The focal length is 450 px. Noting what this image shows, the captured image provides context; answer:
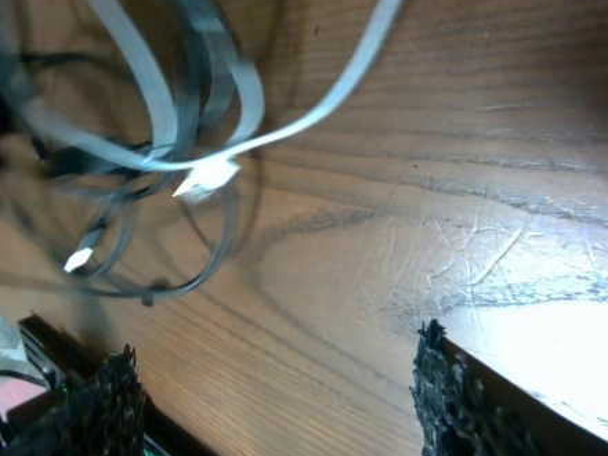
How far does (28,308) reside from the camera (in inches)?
22.61

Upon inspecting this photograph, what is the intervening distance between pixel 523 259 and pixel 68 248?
0.40 meters

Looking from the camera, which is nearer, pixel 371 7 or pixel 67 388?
pixel 371 7

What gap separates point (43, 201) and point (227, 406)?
0.29 meters

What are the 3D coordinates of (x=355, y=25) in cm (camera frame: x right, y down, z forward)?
(1.8, -7.3, 16.2)

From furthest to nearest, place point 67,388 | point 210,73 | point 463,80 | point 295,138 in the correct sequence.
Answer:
point 67,388
point 210,73
point 295,138
point 463,80

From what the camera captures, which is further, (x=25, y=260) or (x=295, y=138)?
(x=25, y=260)

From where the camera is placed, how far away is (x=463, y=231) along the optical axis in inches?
6.25

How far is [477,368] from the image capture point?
3.16 inches

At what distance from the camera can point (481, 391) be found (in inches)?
2.92

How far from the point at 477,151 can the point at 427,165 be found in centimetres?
1.8

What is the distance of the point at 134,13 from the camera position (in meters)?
0.24

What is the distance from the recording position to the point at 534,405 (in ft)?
0.23

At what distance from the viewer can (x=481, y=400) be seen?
0.240ft

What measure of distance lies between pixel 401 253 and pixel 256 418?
16.0 cm

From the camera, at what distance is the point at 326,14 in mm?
168

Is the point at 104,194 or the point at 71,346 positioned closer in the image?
the point at 104,194

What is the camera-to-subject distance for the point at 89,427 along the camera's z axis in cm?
6.9

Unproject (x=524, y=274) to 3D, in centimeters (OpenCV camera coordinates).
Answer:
(7.0, 1.5, 15.0)

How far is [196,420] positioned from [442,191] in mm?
263

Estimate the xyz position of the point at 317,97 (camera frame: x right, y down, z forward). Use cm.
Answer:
(0.5, -5.3, 18.2)

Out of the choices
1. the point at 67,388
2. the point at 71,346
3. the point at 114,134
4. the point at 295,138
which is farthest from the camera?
the point at 71,346

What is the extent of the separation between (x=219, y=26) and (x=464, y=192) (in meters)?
0.13
